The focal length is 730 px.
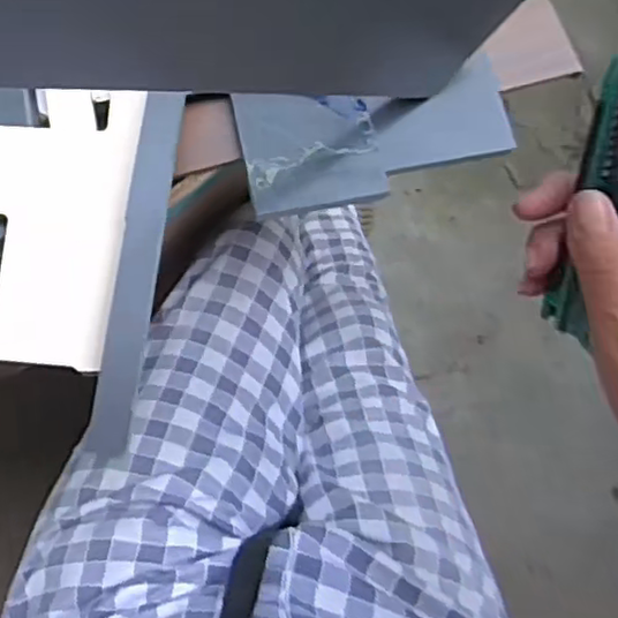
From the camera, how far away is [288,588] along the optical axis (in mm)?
504

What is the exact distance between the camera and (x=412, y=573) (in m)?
0.559

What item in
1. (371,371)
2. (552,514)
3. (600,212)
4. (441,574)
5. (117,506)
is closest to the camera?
(600,212)

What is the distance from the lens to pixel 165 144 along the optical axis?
466 millimetres

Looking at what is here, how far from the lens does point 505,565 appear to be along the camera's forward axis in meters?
1.203

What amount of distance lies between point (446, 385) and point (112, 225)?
84.0cm

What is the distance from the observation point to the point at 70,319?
45.0 centimetres

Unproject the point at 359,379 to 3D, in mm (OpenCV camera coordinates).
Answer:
(37, 59, 704)

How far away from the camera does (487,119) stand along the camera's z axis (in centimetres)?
54.5

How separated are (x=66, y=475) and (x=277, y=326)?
0.673ft

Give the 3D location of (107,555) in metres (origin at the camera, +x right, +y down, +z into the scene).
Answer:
(-0.131, 0.154, 0.480)

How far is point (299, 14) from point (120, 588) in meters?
0.414

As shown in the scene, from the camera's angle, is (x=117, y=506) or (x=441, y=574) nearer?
(x=117, y=506)

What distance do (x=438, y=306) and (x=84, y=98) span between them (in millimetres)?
794

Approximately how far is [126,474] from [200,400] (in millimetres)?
77

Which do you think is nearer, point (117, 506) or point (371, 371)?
point (117, 506)

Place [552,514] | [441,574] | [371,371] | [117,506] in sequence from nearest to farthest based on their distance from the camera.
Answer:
[117,506], [441,574], [371,371], [552,514]

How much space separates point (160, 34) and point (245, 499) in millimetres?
369

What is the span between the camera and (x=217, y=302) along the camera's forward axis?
0.610 metres

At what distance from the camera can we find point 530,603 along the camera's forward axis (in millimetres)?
1181

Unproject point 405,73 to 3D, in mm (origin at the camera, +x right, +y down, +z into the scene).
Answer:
(67, -171, 530)

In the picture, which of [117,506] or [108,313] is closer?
[108,313]

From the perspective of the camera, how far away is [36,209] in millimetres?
461
